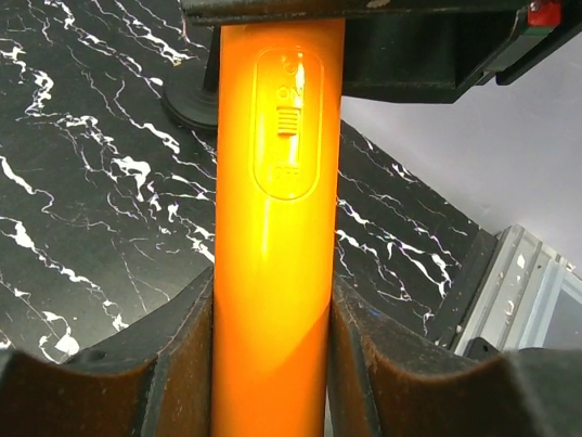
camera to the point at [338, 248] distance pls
472 mm

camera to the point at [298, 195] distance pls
104 mm

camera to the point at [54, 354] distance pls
333 mm

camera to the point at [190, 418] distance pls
91 mm

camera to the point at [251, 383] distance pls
104 mm

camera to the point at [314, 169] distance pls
106 mm

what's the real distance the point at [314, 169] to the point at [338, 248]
372 mm

